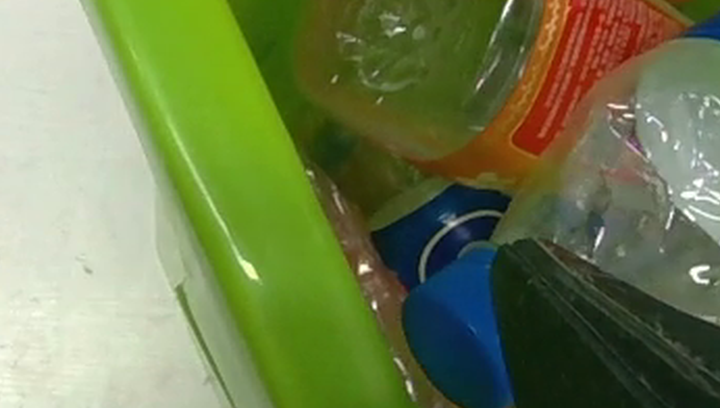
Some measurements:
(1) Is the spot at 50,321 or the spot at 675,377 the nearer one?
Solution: the spot at 675,377
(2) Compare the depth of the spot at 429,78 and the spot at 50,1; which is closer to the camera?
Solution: the spot at 429,78
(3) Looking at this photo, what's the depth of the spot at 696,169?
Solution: 219 mm
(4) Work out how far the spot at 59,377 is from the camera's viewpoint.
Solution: 464 mm
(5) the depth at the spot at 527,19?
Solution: 256 mm
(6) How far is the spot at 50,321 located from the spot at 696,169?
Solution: 353 mm
